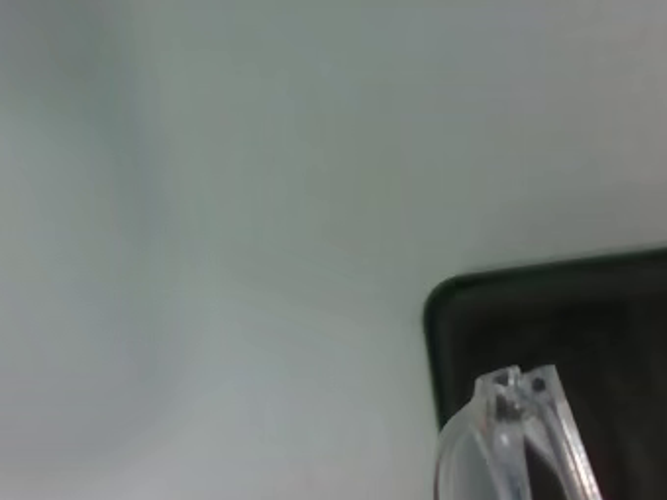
| distance from camera to the case at (587,324) (millimetres) | 268 |
| depth to the spot at pixel (460,61) (millimetres) | 277 |
| sensor-to-spot at pixel (307,208) distance (millimetres) | 274 |
| the spot at pixel (544,57) z-depth (millimetres) | 277 |
| camera-to-spot at pixel (430,289) distance (millimetres) | 271 |
| the spot at pixel (332,199) distance from lens (millimetres) | 274 |
| the spot at pixel (307,208) to the case at (587,324) dist (millimetres) | 67 |
